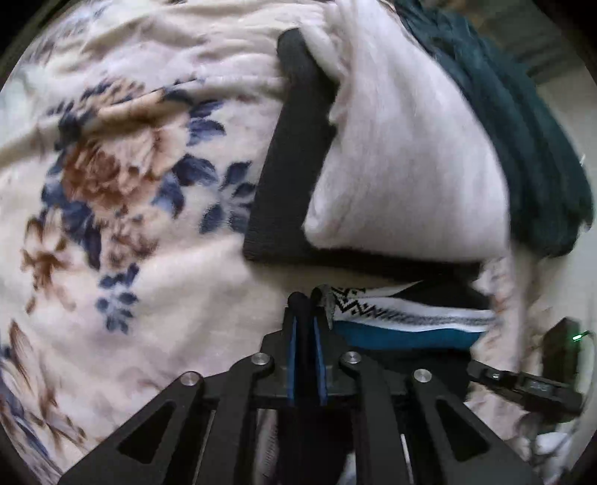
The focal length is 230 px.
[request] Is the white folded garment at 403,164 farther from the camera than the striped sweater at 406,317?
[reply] No
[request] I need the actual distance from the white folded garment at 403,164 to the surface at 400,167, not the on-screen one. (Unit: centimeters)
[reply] Roughly 0.2 cm
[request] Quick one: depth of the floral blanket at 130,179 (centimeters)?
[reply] Roughly 11.0 cm
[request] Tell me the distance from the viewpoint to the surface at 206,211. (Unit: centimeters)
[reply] Roughly 13.1 cm
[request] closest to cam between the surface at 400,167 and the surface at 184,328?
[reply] The surface at 400,167
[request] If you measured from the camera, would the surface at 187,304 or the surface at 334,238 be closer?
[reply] The surface at 334,238
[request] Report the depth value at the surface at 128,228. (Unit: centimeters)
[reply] Roughly 10.7 cm
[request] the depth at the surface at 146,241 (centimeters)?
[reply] Roughly 11.1 cm
